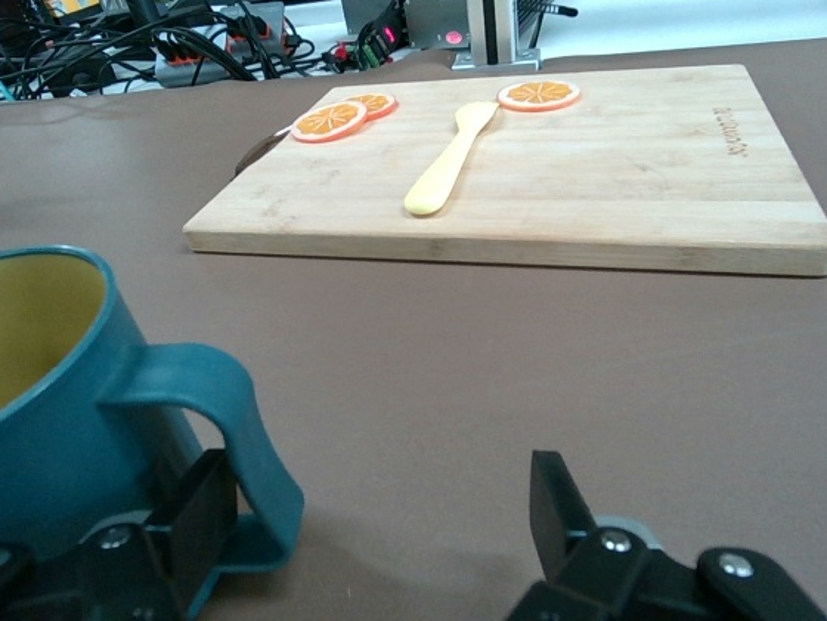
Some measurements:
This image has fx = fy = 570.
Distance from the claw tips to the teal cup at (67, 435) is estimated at 8.5cm.
